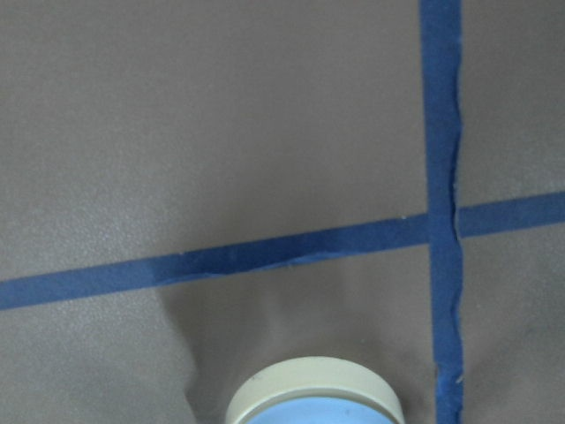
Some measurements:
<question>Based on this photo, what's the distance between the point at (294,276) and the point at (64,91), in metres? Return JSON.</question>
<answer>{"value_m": 0.091}</answer>
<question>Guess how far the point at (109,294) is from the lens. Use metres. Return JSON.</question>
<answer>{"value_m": 0.141}</answer>
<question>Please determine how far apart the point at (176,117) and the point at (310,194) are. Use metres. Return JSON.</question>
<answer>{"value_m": 0.047}</answer>
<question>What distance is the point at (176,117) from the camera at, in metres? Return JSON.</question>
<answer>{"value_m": 0.123}</answer>
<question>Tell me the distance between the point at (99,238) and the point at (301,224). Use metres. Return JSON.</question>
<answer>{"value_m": 0.066}</answer>
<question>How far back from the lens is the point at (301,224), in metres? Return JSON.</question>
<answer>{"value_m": 0.134}</answer>
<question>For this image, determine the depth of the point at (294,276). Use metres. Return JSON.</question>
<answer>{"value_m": 0.140}</answer>
